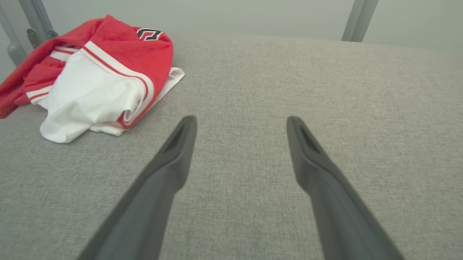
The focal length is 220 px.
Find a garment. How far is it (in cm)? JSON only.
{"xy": [92, 75], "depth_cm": 25.6}
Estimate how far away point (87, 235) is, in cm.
15.3
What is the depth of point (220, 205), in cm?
17.0
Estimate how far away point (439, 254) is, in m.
0.149
